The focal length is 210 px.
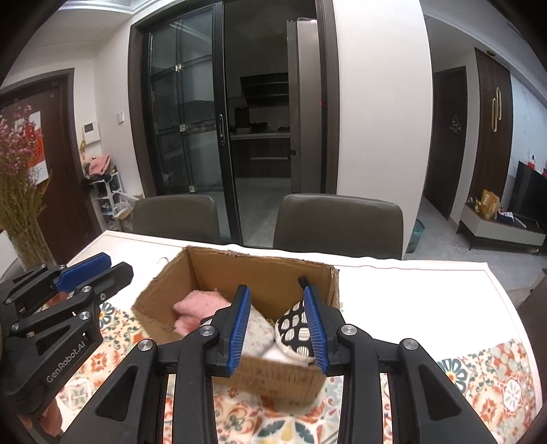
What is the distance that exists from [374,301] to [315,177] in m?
1.19

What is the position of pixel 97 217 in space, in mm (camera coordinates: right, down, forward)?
(-1737, -172, 1498)

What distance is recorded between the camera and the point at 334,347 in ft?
0.23

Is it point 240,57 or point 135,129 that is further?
point 240,57

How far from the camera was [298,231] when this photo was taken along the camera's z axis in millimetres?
585

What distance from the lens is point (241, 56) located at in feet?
7.80

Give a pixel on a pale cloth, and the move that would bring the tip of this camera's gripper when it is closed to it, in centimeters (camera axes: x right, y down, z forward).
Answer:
[258,329], offset (-2.7, 9.9, 15.2)

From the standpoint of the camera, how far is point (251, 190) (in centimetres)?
305.1

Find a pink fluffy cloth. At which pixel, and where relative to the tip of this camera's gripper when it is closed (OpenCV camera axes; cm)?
(197, 302), offset (-12.0, 6.4, 16.0)

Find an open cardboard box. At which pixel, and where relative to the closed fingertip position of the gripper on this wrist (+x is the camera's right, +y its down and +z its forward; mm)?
[154,300], offset (-163, 50, 107)

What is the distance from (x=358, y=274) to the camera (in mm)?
455

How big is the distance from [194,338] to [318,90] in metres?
1.47

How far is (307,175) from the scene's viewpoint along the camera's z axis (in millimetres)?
1457

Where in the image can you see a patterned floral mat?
(492, 383)

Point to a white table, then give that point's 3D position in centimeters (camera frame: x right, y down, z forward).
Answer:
[410, 293], at (29.6, 12.9, 38.5)

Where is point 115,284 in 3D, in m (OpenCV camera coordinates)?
(-0.112, 0.034, 0.112)

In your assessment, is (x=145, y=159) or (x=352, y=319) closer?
(x=352, y=319)

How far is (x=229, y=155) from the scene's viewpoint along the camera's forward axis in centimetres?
136.3

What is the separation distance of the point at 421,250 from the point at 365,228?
156.6 cm

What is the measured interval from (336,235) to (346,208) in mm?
79

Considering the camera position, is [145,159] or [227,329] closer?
[227,329]

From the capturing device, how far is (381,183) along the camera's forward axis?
1.16 meters
